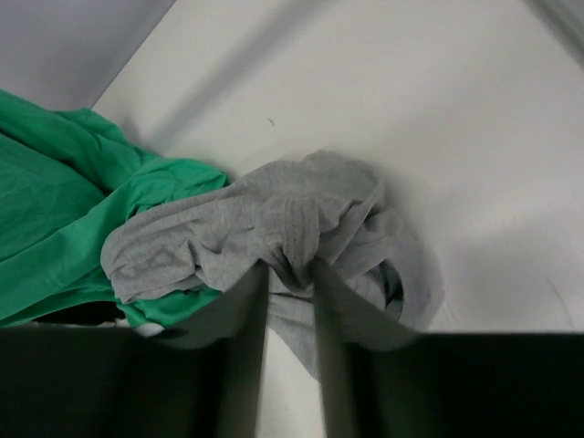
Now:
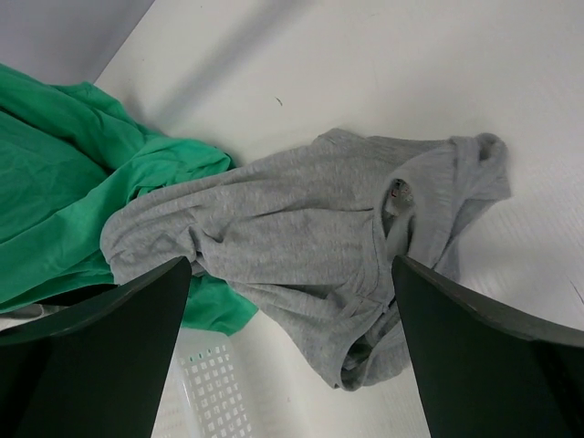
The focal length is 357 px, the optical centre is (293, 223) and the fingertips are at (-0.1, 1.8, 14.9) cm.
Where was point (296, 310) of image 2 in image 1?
[292, 317]
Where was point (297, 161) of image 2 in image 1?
[288, 177]
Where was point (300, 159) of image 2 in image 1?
[291, 174]
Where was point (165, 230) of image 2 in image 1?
[165, 244]
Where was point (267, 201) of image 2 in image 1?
[262, 213]
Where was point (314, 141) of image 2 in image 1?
[303, 159]
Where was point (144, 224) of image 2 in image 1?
[144, 239]
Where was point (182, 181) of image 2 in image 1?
[180, 197]
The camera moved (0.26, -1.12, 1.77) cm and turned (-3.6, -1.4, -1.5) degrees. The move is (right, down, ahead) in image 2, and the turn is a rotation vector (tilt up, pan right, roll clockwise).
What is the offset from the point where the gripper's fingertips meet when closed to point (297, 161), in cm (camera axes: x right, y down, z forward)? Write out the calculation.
Match in image 1: (288, 177)
Lens distortion: small
With the camera's turn undone = (288, 177) rotated by (3.6, 1.4, 1.5) degrees = (298, 154)
Disparity in y = 154 - 161 = -7 px, too small to triangulate
Depth by eye ≈ 32.2 cm
Right of the camera = (x - centre x) · depth / focal length = (297 - 293) · 32.2 / 357 = 0.4 cm
Down from the camera = (y - centre y) · depth / focal length = (161 - 223) · 32.2 / 357 = -5.6 cm
From the fingertips = (right, down, depth) - fingertips = (0.4, -5.6, 32.2) - (-0.1, 1.8, 14.9) = (0.5, -7.4, 17.3) cm
If I closed now, would that point be between the fingertips? no
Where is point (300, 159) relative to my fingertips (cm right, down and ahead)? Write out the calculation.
Match in image 1: (291, 174)
Lens distortion: small
With the camera's turn undone = (291, 174) rotated by (3.6, 1.4, 1.5) degrees = (301, 151)
Disparity in y = 151 - 159 = -8 px, too small to triangulate
Depth by eye ≈ 32.0 cm
Right of the camera = (x - centre x) · depth / focal length = (300 - 293) · 32.0 / 357 = 0.6 cm
Down from the camera = (y - centre y) · depth / focal length = (159 - 223) · 32.0 / 357 = -5.7 cm
From the fingertips = (right, down, depth) - fingertips = (0.6, -5.7, 32.0) - (-0.1, 1.8, 14.9) = (0.7, -7.5, 17.1) cm
If I closed now, would that point be between the fingertips? no
